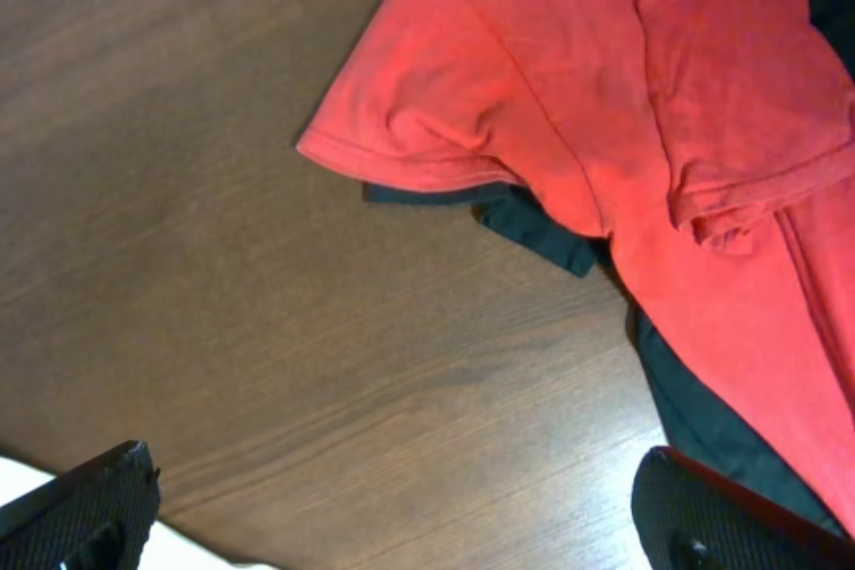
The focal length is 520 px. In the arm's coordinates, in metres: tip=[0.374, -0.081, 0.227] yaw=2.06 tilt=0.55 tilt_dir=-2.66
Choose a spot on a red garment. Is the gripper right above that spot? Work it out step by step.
Red garment: at (675, 116)
Going straight down, the gripper lands at: (395, 381)
Error right in the picture ≈ 0.179 m
Error up in the picture ≈ 0.170 m
Picture right, in the arm's axes = (cos(yaw), sin(yaw)) = (cos(2.06), sin(2.06)) = (-0.470, 0.883)
Picture up, in the arm's axes = (-sin(yaw), cos(yaw)) = (-0.883, -0.470)
Move = error right × picture right + error up × picture up = 0.179 × (-0.470, 0.883) + 0.170 × (-0.883, -0.470) = (-0.234, 0.078) m
Goal = tip + move = (0.374, -0.081) + (-0.234, 0.078) = (0.140, -0.003) m
Distance to move = √((-0.234)² + 0.078²) = 0.247 m
Lined up (within 0.02 m)? 0.247 ≥ 0.02, so no
